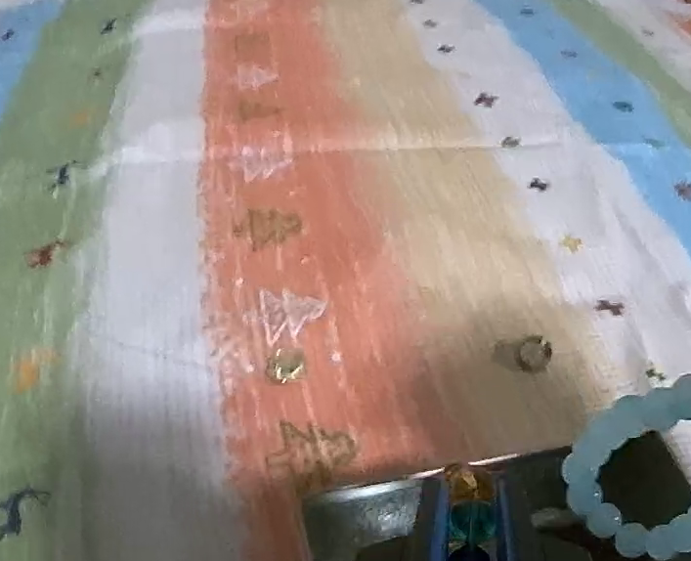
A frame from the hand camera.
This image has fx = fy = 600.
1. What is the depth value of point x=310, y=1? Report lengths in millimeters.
Close to 620 millimeters.
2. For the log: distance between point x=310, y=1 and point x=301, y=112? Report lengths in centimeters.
It's about 24.0 centimeters.
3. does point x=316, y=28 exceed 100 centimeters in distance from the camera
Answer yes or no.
No.
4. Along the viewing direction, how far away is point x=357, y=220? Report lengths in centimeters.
I'd say 37.6 centimeters.
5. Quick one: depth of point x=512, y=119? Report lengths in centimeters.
47.9 centimeters, roughly.
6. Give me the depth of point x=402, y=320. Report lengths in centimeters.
It's about 32.2 centimeters away.
